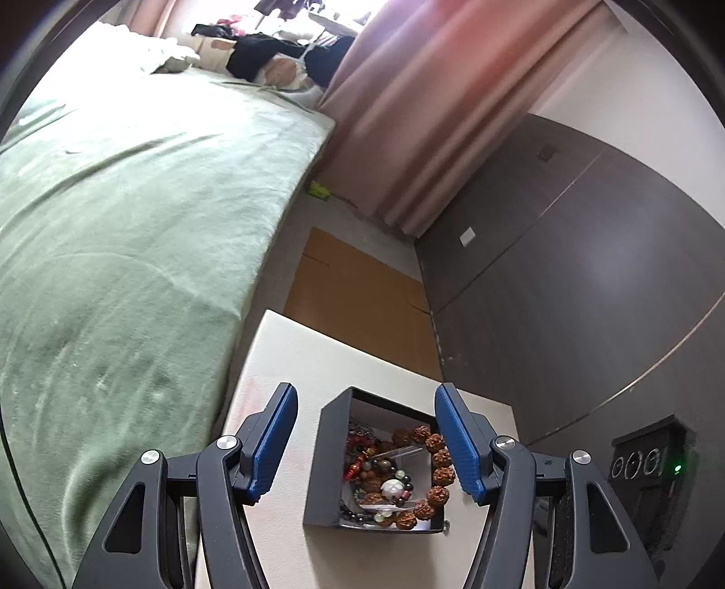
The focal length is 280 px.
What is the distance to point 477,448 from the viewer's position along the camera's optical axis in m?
0.072

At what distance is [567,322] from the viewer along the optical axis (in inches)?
26.91

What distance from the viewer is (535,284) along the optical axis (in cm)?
84.4

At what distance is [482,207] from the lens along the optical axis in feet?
4.093

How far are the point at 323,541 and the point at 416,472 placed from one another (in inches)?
4.16

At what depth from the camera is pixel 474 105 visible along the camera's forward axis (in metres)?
1.054

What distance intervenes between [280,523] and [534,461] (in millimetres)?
196

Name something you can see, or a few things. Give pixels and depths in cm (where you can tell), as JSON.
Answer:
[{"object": "brown beaded bracelet", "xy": [437, 458]}, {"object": "open black box", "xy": [324, 453], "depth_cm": 20.3}, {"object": "white table", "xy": [281, 345], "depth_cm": 27.2}, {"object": "green bed", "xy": [113, 227]}]

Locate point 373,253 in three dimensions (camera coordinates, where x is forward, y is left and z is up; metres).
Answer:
(1.405, -0.042, 0.317)

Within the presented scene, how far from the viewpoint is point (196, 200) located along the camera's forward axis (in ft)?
1.059

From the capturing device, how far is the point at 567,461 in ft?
0.199

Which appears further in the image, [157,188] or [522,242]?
[522,242]

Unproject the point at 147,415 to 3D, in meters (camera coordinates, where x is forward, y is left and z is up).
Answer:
(0.157, 0.168, -0.077)

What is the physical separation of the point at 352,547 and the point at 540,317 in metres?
0.864

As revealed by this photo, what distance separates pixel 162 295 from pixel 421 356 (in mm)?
1001

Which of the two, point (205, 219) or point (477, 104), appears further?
point (477, 104)

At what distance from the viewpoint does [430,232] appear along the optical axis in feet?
5.351

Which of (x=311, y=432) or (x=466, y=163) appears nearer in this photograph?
(x=311, y=432)
